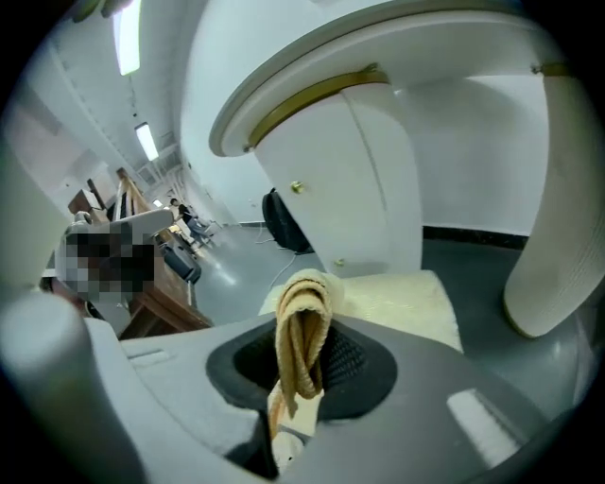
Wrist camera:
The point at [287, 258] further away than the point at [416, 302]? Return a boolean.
true

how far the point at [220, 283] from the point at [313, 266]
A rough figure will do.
roughly 112 centimetres

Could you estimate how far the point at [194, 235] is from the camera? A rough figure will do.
roughly 362 centimetres

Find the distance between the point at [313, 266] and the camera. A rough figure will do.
roughly 100 centimetres

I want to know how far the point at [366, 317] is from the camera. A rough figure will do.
roughly 18 centimetres

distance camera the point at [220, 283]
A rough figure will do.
roughly 144 centimetres

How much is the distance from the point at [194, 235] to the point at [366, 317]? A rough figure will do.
roughly 475 centimetres

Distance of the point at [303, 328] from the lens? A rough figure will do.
roughly 9 centimetres

